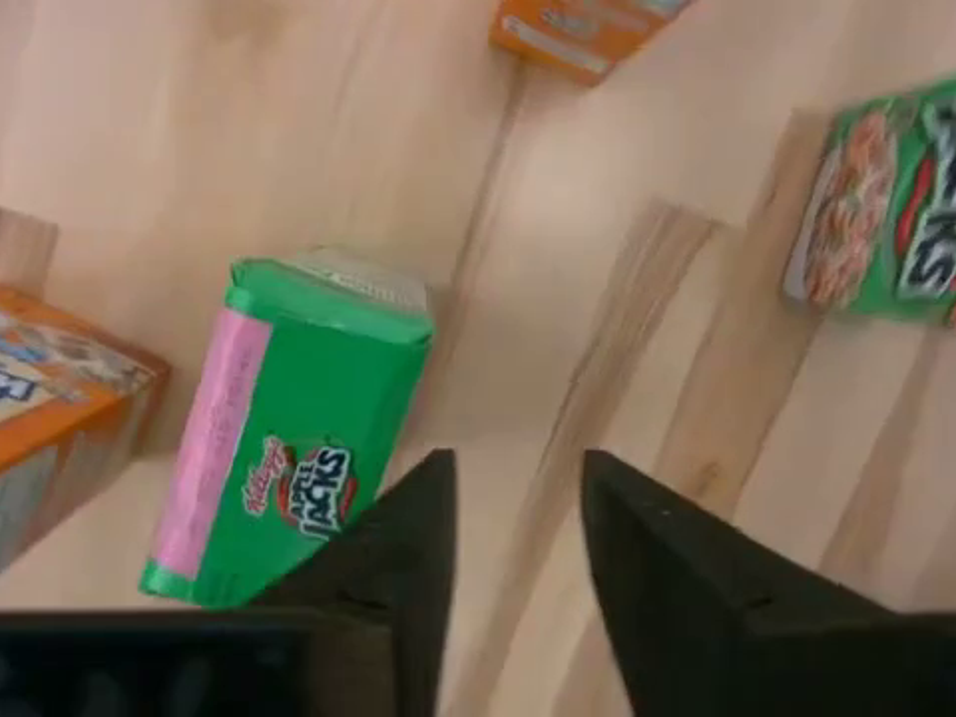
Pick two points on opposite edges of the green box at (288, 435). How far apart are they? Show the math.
True size ≈ 3.8 cm
Edge pixels: (192, 408), (387, 464)
Apparent size = √((387 - 192)² + (464 - 408)²) = 203 px
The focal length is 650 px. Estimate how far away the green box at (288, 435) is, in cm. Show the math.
Depth = focal length · true size / apparent size = 650 · 3.8 / 203 = 12.2 cm
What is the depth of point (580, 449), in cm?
25.8
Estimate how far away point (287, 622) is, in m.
0.036
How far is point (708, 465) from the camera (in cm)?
26.2
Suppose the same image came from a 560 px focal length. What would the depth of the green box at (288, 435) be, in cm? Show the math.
Depth = focal length · true size / apparent size = 560 · 3.8 / 203 = 10.5 cm
